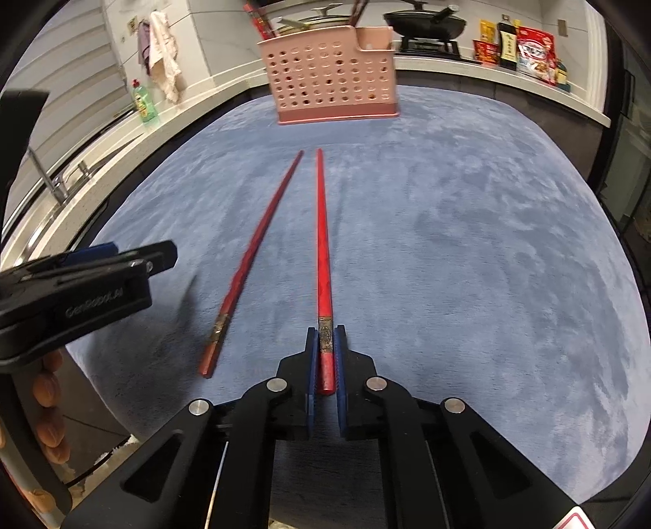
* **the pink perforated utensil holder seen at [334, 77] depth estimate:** 26.6 cm
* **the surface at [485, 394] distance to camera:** 9.6 cm
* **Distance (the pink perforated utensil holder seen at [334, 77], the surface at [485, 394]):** 37.2 cm
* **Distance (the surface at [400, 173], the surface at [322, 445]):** 21.6 cm
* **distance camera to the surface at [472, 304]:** 12.6 cm
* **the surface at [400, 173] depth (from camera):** 21.0 cm
